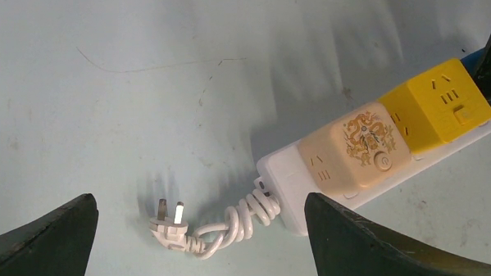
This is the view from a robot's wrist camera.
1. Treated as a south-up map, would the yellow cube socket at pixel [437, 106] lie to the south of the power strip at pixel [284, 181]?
yes
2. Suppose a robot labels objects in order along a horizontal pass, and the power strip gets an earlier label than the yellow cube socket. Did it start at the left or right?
left
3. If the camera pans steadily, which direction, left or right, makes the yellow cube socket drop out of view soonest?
left
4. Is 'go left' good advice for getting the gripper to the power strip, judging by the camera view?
no
